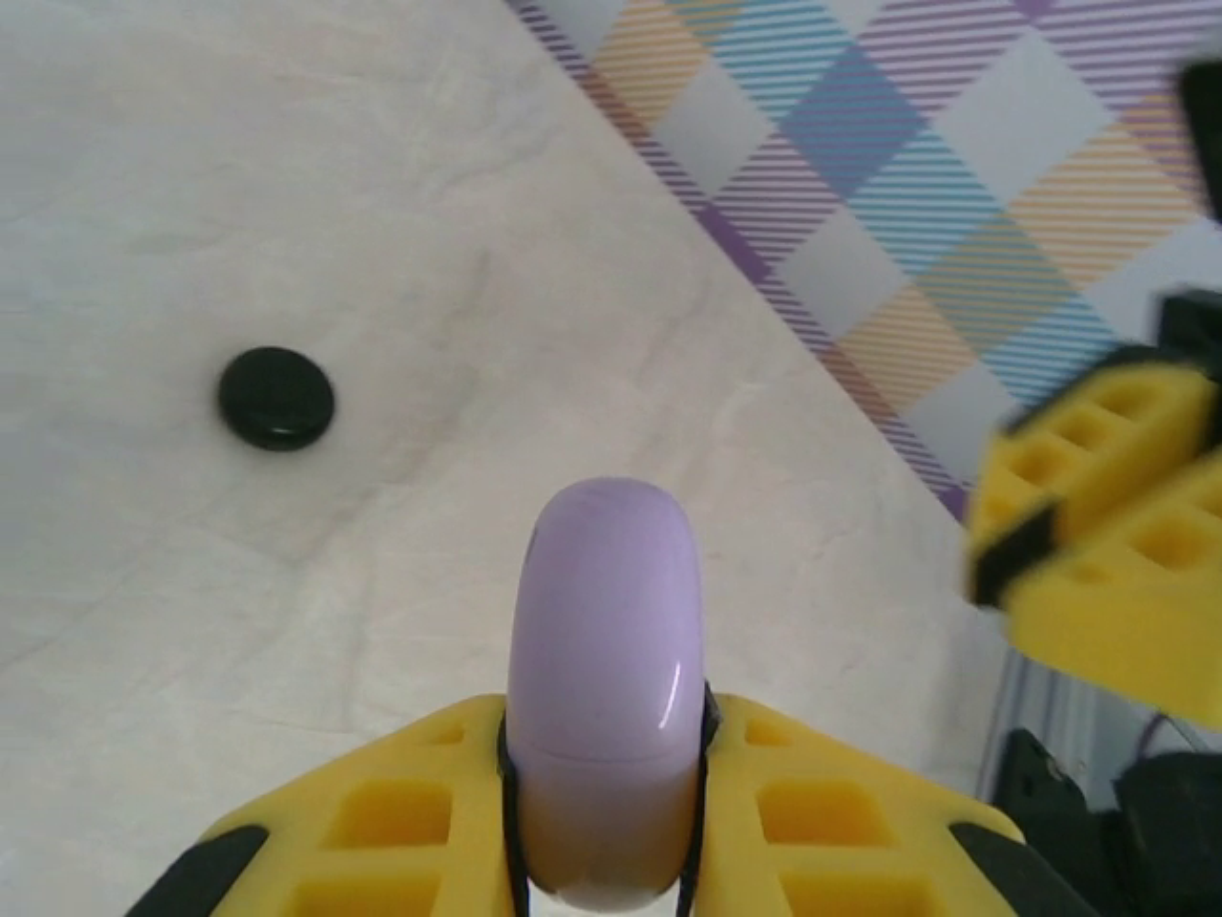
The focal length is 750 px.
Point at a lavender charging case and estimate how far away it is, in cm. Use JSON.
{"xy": [606, 631], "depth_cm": 7.0}
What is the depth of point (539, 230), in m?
0.51
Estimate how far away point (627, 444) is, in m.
0.45
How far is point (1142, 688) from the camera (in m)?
0.14
